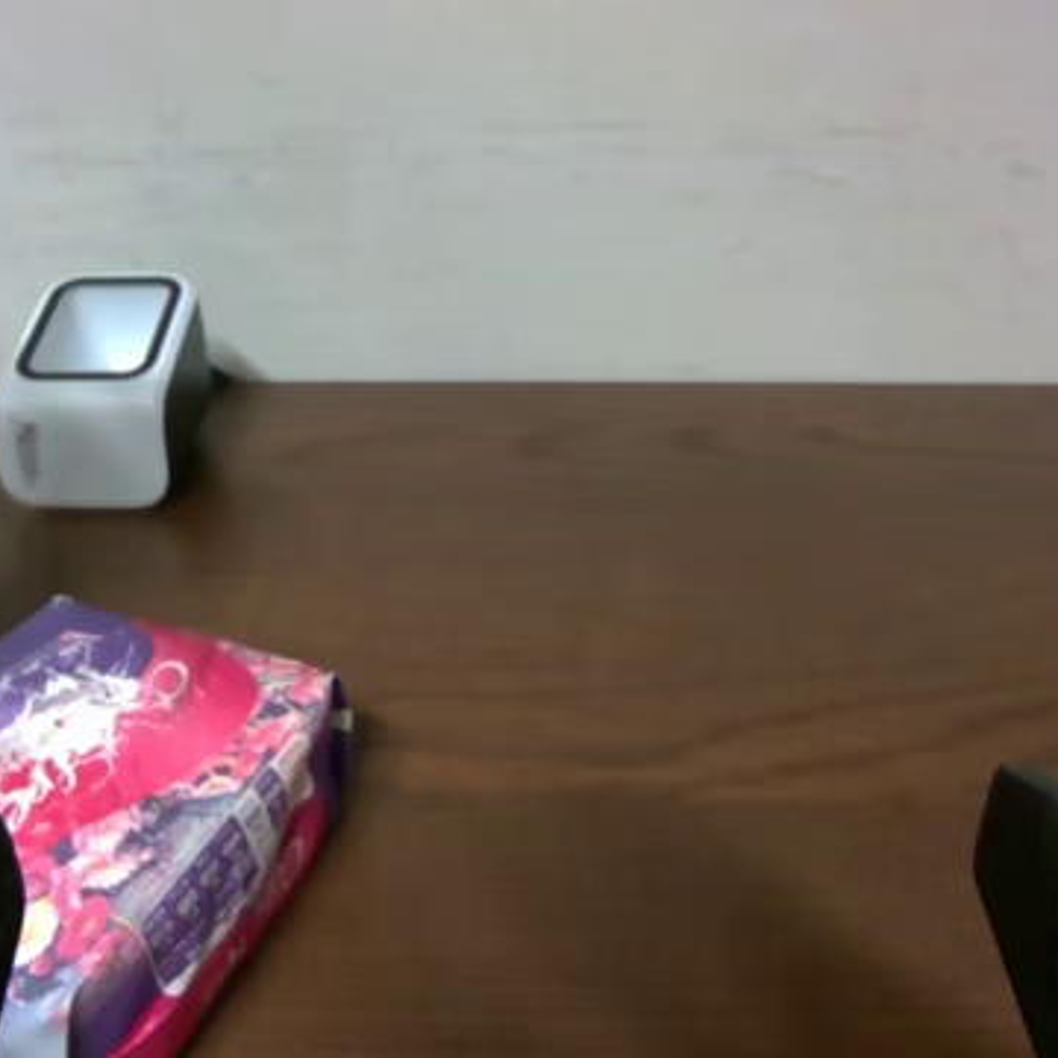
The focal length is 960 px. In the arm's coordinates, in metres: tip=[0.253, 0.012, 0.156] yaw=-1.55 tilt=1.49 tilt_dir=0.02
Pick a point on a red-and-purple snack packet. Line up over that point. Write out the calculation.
Red-and-purple snack packet: pixel (145, 739)
Going straight down, the gripper lands: below the picture
Gap right in the picture ≈ -0.092 m
Gap up in the picture ≈ 0.133 m
Picture right, in the arm's axes = (cos(yaw), sin(yaw)) = (cos(-1.55), sin(-1.55)) = (0.021, -1.000)
Picture up, in the arm's axes = (-sin(yaw), cos(yaw)) = (1.000, 0.021)
Move = gap right × picture right + gap up × picture up = -0.092 × (0.021, -1.000) + 0.133 × (1.000, 0.021) = (0.131, 0.095) m
New position = tip + move = (0.253, 0.012) + (0.131, 0.095) = (0.384, 0.107) m
Distance to move = √(0.131² + 0.095²) = 0.162 m
Already lined up (within 0.02 m)? 0.162 ≥ 0.02, so no
